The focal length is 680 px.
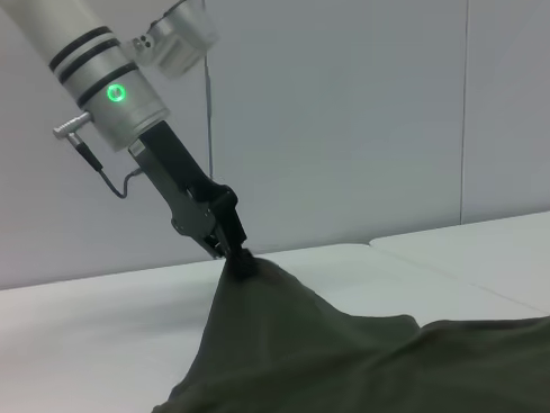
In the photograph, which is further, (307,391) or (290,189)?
(290,189)

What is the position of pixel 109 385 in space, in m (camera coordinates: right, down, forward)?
(-0.125, 0.135, 0.523)

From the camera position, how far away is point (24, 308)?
70.4cm

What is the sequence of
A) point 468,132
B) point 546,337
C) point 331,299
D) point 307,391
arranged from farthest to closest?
point 468,132 > point 331,299 > point 546,337 > point 307,391

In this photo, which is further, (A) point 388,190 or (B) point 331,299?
(A) point 388,190

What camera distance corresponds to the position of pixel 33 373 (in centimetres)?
55.1

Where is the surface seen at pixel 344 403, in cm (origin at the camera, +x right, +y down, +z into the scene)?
(4.6, 13.0, 45.4)

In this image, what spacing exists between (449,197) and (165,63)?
0.54 meters

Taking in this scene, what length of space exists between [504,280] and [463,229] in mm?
255

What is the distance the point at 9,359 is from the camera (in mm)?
581

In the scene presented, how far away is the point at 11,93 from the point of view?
748mm

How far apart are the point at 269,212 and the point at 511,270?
0.31m

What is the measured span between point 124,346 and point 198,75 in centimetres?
36.3

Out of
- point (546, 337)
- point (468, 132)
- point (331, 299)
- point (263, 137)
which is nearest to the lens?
point (546, 337)

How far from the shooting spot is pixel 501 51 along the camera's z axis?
1002 mm

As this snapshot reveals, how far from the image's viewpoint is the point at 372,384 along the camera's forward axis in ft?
1.57

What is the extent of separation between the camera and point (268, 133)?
0.88m

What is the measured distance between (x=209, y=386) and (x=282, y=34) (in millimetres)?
520

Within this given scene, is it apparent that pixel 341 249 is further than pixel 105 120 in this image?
Yes

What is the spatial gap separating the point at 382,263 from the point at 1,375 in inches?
17.55

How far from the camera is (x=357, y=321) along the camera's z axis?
615 mm

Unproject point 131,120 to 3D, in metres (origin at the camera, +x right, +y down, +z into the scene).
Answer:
(-0.122, -0.073, 0.579)

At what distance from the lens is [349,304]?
684 mm
